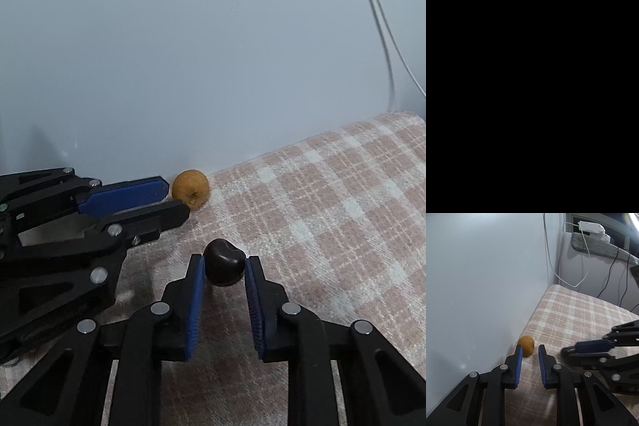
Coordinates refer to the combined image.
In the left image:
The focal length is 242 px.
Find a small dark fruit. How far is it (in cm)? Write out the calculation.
Position in the image: (224, 267)
Edges: (224, 239), (224, 286)
Apparent size = 286 - 239 = 47 px
True size ≈ 2.5 cm
Depth = focal length * true size / apparent size = 242 * 2.5 / 47 = 12.9 cm
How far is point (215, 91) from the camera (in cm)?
13.8
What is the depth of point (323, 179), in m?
0.15
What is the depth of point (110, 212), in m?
0.14
